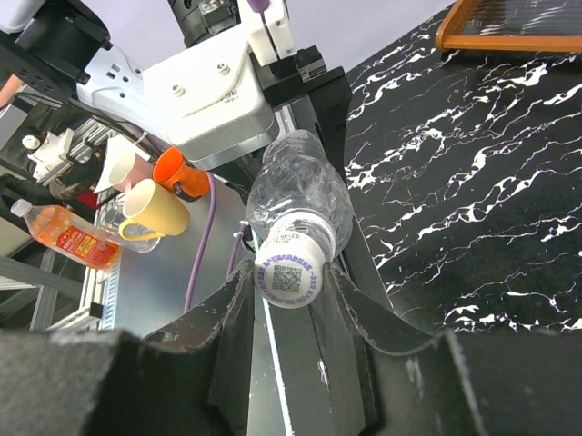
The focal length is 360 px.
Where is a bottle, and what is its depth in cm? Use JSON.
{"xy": [300, 209], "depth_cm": 17.8}
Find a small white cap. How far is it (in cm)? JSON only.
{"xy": [21, 208], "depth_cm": 66.1}
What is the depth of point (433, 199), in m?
0.462
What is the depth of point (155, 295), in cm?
65.7
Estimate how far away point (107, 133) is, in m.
1.154
